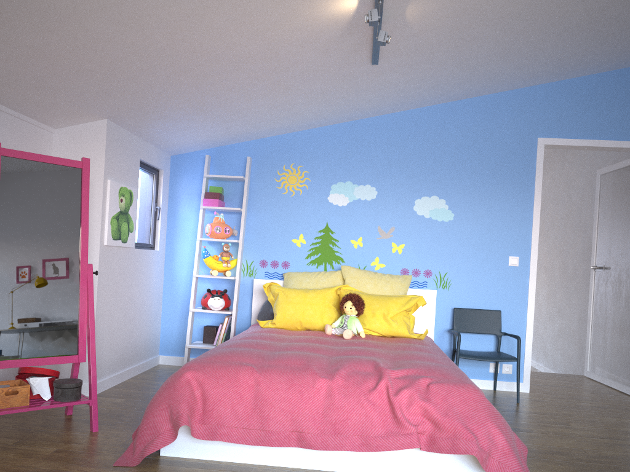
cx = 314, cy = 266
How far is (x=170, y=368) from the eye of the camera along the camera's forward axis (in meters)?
4.65

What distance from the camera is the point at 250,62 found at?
3.09m

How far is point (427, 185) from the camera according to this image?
4.62 metres

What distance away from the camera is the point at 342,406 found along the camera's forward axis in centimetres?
251

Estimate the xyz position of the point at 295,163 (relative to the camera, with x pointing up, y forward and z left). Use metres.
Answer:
(0.89, 4.72, 0.17)

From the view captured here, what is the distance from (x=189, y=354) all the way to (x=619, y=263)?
3902 mm

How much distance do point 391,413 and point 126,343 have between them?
2408mm

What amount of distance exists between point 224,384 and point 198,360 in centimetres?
27

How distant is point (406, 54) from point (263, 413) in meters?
2.31

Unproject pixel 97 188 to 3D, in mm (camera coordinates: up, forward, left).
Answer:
(510, 3610, 1441)

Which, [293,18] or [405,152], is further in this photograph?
[405,152]

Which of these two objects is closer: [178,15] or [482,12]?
[178,15]

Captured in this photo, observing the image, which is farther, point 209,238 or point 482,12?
point 209,238

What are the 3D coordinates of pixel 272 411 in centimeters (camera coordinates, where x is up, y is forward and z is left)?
(-68, 253, 20)

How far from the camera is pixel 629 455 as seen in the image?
304cm

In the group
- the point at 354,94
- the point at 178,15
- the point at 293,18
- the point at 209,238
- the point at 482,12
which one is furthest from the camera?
the point at 209,238

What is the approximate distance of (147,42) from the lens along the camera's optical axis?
8.67 ft

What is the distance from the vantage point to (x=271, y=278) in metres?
4.73

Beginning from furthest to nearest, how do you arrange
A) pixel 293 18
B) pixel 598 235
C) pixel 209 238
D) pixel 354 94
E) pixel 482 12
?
pixel 598 235
pixel 209 238
pixel 354 94
pixel 482 12
pixel 293 18

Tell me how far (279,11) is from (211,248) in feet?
8.39

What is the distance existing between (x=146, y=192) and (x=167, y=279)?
80 centimetres

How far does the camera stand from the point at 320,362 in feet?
9.26

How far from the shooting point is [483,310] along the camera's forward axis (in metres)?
4.53
